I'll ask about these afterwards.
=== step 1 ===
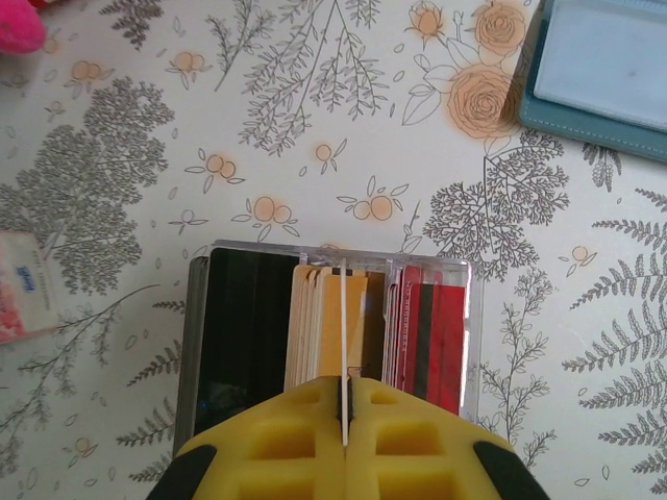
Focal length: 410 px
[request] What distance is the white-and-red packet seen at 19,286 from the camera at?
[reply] Roughly 19.6 centimetres.
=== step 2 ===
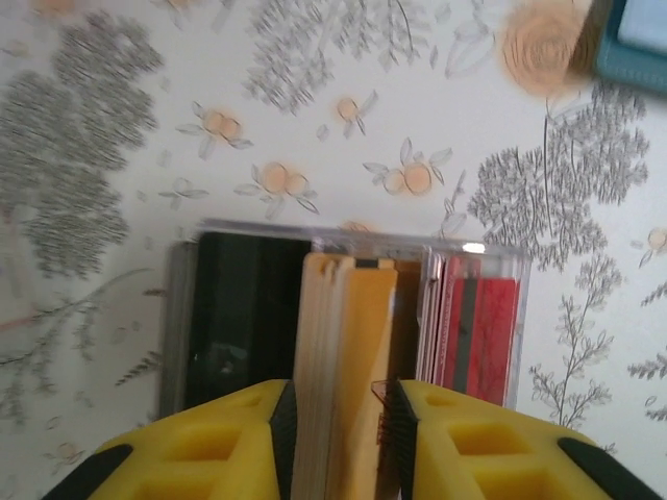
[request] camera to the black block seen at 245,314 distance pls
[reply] Roughly 10.8 centimetres.
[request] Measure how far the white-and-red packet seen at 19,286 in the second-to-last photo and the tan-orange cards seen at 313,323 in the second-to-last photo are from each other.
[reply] Roughly 15.5 centimetres.
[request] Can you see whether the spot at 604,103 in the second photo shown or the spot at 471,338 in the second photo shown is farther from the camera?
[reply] The spot at 604,103 in the second photo shown.
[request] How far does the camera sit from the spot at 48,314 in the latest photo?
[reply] Roughly 18.4 centimetres.
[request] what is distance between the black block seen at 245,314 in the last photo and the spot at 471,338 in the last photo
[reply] Roughly 7.0 centimetres.
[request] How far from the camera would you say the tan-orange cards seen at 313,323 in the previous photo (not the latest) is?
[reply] Roughly 14.5 centimetres.
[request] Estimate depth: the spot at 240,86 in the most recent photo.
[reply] Roughly 17.7 centimetres.
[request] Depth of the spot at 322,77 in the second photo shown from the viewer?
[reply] Roughly 17.5 centimetres.
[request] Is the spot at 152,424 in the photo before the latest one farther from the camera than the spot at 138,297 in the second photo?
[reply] Yes.
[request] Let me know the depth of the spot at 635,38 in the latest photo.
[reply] Roughly 15.8 centimetres.
